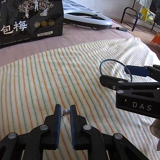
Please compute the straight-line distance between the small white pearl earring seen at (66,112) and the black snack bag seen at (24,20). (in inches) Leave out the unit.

10.0

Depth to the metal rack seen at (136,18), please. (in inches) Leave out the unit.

51.0

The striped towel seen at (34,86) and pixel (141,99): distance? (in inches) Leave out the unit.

6.3

